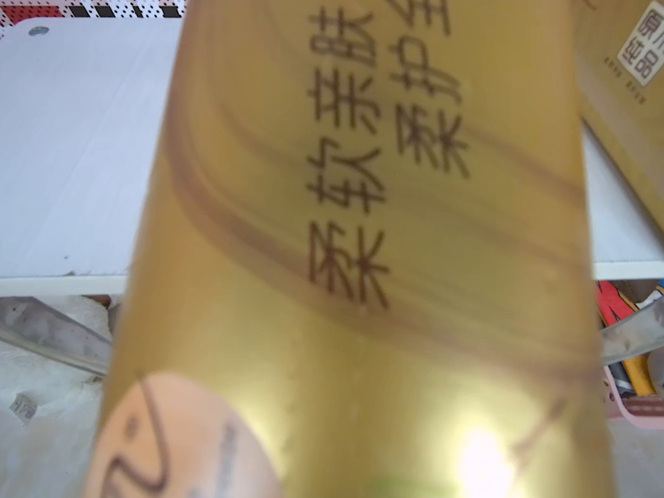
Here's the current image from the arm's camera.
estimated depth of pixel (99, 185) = 16 cm
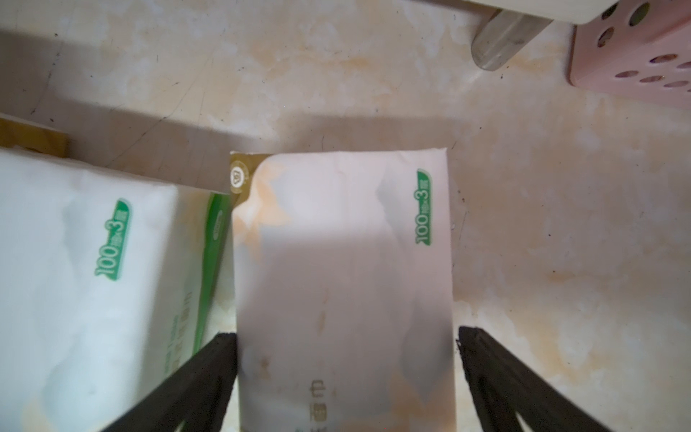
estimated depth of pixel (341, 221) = 9 cm
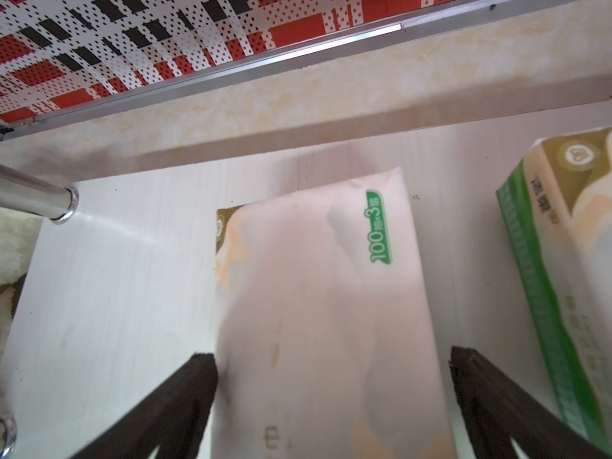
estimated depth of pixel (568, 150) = 8 cm
